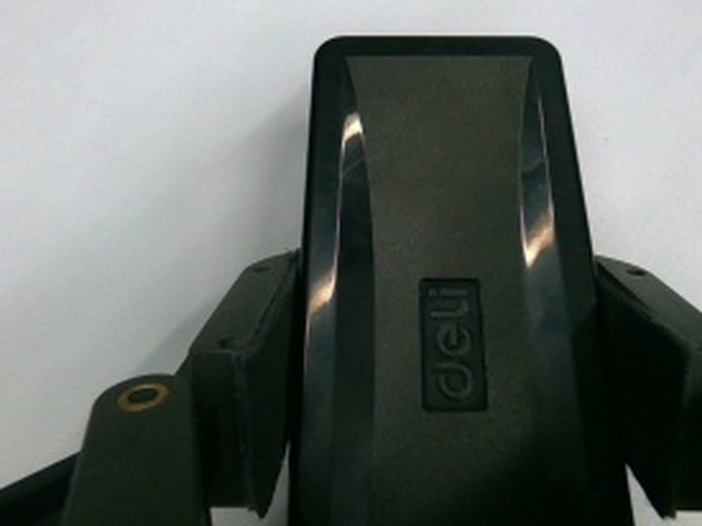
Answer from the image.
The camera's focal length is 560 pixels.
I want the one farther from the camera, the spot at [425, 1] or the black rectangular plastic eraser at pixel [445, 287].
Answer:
the spot at [425, 1]
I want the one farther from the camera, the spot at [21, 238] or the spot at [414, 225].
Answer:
the spot at [21, 238]
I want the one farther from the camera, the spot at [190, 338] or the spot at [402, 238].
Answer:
the spot at [190, 338]
